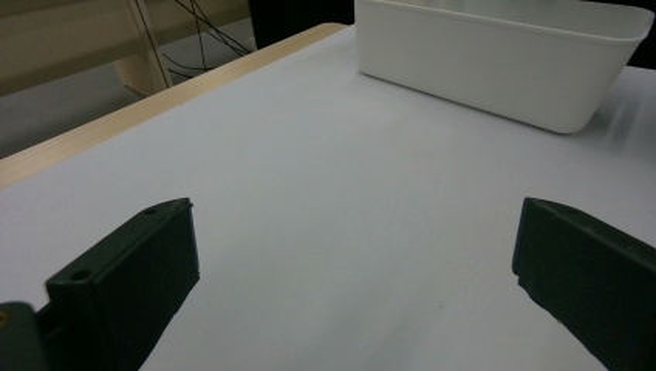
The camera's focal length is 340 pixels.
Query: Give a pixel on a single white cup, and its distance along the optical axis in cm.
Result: no single white cup in view
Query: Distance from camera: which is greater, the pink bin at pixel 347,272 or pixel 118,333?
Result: no pink bin in view
Query: i need the depth for the bin at pixel 495,70
(in cm)
Result: 32 centimeters
